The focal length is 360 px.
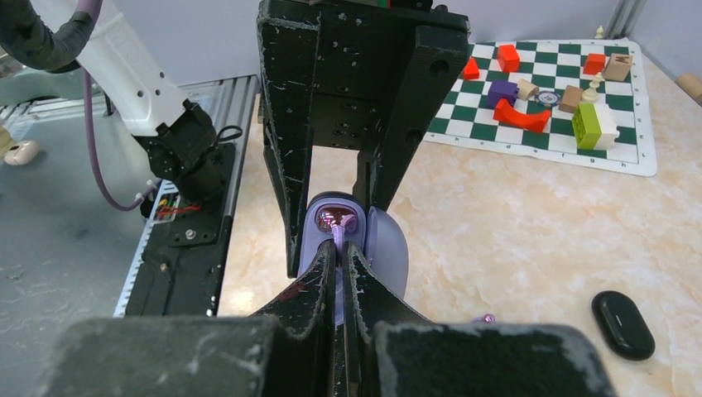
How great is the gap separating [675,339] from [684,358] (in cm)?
1.7

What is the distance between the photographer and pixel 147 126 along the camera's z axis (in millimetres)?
407

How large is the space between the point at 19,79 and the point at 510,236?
3.380ft

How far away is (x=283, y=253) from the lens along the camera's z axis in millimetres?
467

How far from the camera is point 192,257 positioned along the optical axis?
1.568 ft

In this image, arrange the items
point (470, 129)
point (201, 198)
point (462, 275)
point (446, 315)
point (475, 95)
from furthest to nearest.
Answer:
point (475, 95) > point (470, 129) > point (201, 198) > point (462, 275) > point (446, 315)

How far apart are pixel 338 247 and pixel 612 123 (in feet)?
1.70

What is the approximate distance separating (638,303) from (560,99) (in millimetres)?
340

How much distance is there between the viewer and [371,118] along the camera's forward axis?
17.8 cm

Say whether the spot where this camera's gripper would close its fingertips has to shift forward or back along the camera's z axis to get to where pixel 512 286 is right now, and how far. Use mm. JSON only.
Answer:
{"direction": "forward", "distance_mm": 251}

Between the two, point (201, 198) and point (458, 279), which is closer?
point (458, 279)

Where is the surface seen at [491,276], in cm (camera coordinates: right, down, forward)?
(16.1, 8.7, 41.1)

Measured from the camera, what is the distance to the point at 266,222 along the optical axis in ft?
1.65

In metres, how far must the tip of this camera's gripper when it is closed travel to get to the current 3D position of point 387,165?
0.04

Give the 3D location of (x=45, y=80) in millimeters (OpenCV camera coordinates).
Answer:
(-667, -263, 774)

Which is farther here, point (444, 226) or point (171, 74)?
point (171, 74)

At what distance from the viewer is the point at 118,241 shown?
510 millimetres

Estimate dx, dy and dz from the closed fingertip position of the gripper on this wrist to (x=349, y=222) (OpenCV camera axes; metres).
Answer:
(0.003, -0.012, 0.003)

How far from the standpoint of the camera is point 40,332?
43.6 centimetres

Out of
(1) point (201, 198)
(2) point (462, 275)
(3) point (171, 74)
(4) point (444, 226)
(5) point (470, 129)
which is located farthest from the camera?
(3) point (171, 74)

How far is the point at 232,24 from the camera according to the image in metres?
0.66

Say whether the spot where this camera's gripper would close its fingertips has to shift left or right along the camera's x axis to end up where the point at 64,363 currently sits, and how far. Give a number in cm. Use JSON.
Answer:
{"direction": "left", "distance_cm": 2.2}

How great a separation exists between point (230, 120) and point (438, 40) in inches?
23.38

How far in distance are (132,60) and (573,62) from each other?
26.89 inches

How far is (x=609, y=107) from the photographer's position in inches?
21.60

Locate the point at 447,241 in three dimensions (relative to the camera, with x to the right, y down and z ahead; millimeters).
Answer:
(120, 51, 446)

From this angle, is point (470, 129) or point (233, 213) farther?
point (470, 129)
